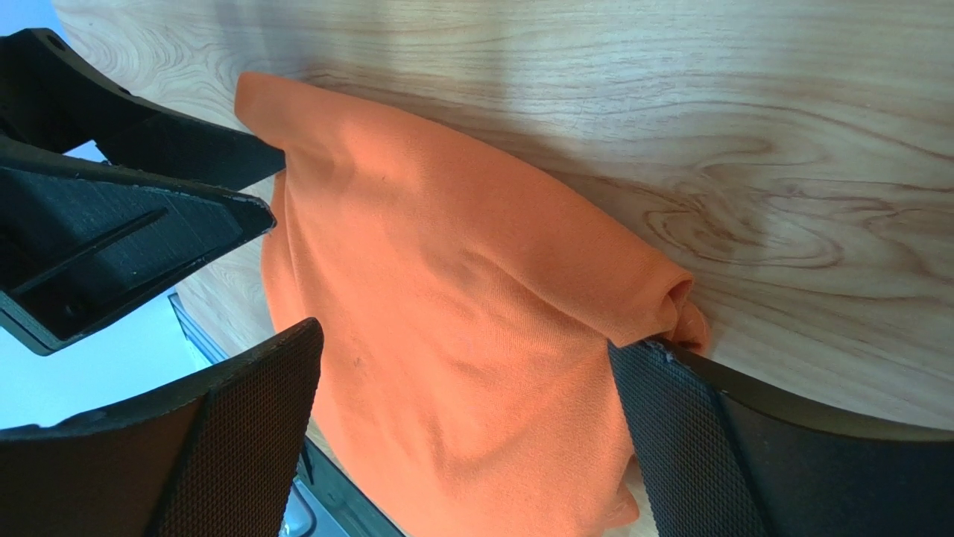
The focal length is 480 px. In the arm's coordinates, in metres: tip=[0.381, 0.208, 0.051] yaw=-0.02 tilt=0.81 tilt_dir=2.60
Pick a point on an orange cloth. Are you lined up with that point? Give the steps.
Orange cloth: at (468, 278)
Spot straight below the gripper: (489, 308)
Offset right in the image ≈ -0.009 m
Offset up in the image ≈ 0.008 m
Image right, in the arm's axes = (cos(yaw), sin(yaw)) = (cos(-0.02), sin(-0.02)) = (1.000, -0.020)
Image up, in the arm's axes = (-sin(yaw), cos(yaw)) = (0.020, 1.000)
Move = offset right × image right + offset up × image up = -0.009 × (1.000, -0.020) + 0.008 × (0.020, 1.000) = (-0.009, 0.008) m
Target = tip + move = (0.381, 0.208) + (-0.009, 0.008) = (0.372, 0.216) m
Length of the move = √((-0.009)² + 0.008²) = 0.012 m
Lined up (within 0.02 m)? 0.012 < 0.02, so yes
